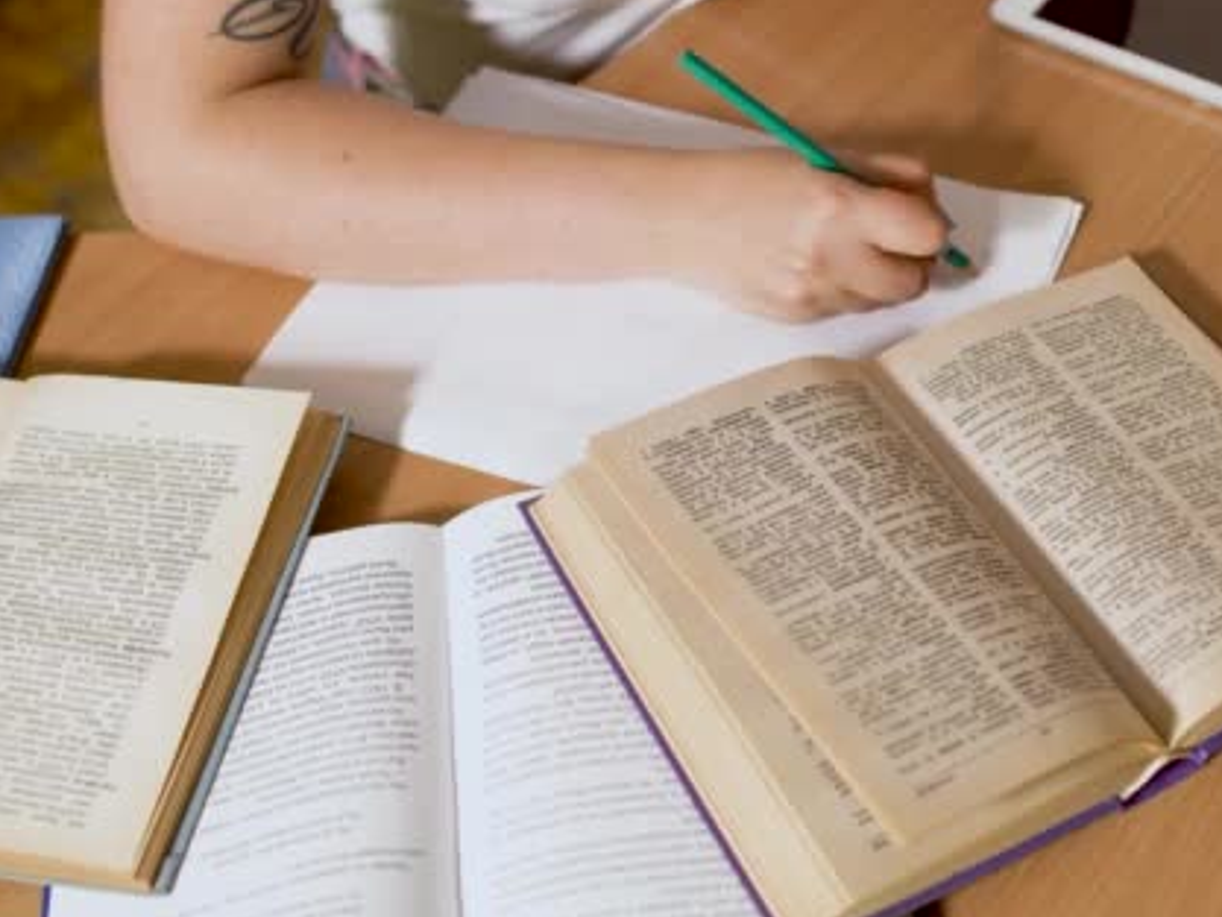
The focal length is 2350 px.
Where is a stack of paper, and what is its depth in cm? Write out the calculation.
Pixel: (605, 329)
Endpoints: (253, 382), (1074, 224)
Span in pixels = √((1074 − 253)² + (382 − 224)²) = 836 px
Physical span ≈ 34.4 cm
Distance = focal length × physical span / span in pixels = 2350 × 34.4 / 836 = 96.7 cm
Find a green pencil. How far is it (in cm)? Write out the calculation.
Pixel: (783, 130)
Endpoints: (681, 57), (968, 265)
Span in pixels = √((968 − 681)² + (265 − 57)²) = 354 px
Physical span ≈ 14.8 cm
Distance = focal length × physical span / span in pixels = 2350 × 14.8 / 354 = 98.2 cm
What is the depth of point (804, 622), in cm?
81.8
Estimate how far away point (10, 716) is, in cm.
84.2
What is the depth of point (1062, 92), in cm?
105.5
